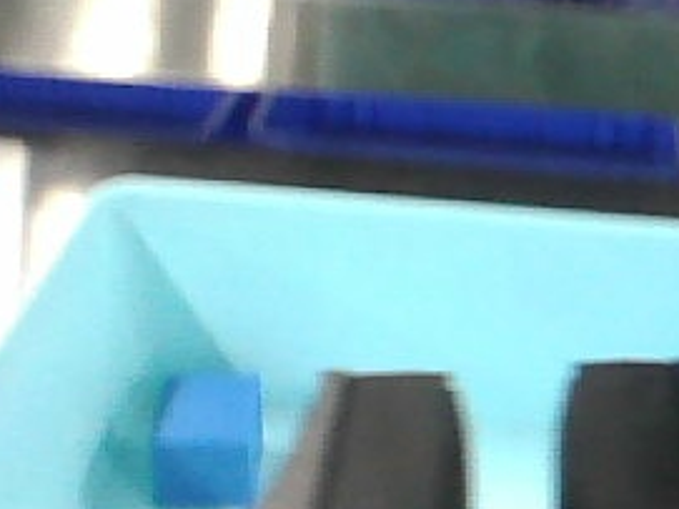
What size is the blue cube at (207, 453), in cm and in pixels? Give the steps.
Real size ≈ 4.7 cm
Edges: (207, 372), (207, 507)
Size in pixels = 507 − 372 = 135 px
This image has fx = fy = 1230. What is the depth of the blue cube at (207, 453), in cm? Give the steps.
Depth = focal length × real size / size in pixels = 1230 × 4.7 / 135 = 42.8 cm
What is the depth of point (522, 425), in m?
0.49
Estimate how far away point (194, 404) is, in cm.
44.3
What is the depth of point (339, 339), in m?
0.47
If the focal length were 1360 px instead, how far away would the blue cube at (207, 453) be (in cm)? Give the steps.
Depth = focal length × real size / size in pixels = 1360 × 4.7 / 135 = 47.3 cm
